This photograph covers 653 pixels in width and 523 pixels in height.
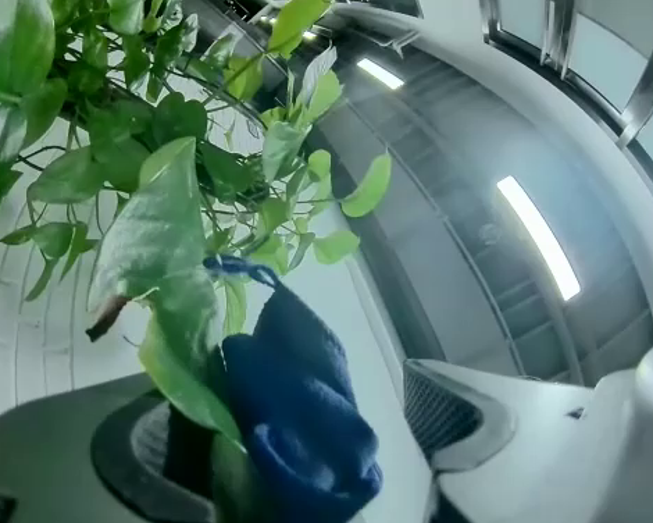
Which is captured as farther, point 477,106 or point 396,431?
point 477,106

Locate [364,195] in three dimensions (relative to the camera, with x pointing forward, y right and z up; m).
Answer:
(0.456, 0.086, 0.148)

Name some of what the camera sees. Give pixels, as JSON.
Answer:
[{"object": "green leaf", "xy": [172, 271]}, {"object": "cloth", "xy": [299, 452]}]

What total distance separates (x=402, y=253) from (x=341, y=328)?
1187 mm

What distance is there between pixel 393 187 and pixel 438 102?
5.617 ft

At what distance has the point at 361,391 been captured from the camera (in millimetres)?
1111

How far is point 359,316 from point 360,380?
528mm

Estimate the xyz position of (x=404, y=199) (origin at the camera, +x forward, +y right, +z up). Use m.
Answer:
(2.173, 0.860, 0.676)

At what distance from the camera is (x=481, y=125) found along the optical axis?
209.5 cm

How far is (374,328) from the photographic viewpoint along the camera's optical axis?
1676mm

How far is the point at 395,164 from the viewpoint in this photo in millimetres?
2293

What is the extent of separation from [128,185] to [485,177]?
2.92 m

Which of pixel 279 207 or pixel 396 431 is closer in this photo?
pixel 279 207

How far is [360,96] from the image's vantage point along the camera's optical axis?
3062 millimetres

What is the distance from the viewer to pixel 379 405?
1186mm

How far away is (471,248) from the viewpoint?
6.508ft

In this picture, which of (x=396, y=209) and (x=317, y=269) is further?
(x=396, y=209)

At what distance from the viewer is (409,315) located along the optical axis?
2141 mm
